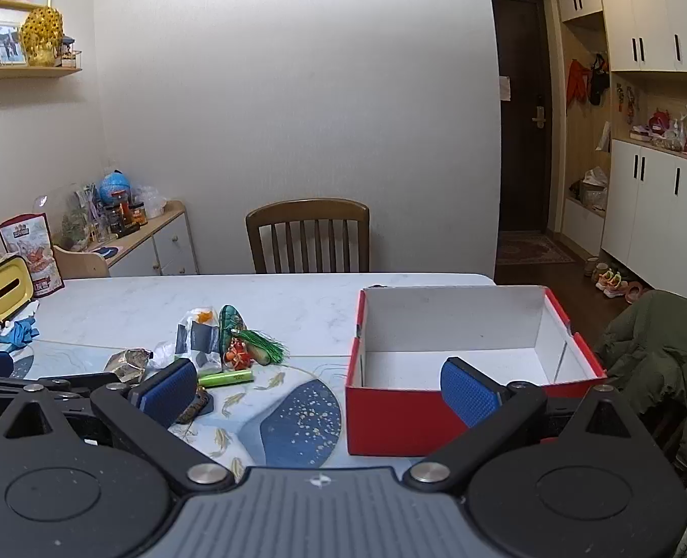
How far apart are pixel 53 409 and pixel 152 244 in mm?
1261

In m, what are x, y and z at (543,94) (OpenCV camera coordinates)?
(1.673, -1.495, 2.541)

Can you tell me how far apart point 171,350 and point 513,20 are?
3259 mm

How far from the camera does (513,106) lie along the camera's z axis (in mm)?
2604

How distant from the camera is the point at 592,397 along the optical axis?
77 mm

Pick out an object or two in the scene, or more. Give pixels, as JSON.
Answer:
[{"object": "red shoebox", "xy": [450, 420]}, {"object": "green jacket", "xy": [668, 354]}]

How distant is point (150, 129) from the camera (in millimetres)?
1311

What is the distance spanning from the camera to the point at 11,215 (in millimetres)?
825

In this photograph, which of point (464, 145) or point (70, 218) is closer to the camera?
point (70, 218)

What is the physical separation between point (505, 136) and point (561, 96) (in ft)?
2.016

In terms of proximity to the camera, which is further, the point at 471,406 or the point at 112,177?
the point at 112,177

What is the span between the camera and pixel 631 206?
1.840m

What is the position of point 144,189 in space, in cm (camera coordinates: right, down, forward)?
(-79.3, -35.7, 134.0)

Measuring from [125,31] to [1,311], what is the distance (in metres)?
1.208

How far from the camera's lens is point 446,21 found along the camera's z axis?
3.684 ft

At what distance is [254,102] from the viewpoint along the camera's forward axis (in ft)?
4.192

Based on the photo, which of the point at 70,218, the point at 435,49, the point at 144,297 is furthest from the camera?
the point at 435,49

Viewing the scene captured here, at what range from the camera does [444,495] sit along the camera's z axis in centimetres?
5.2
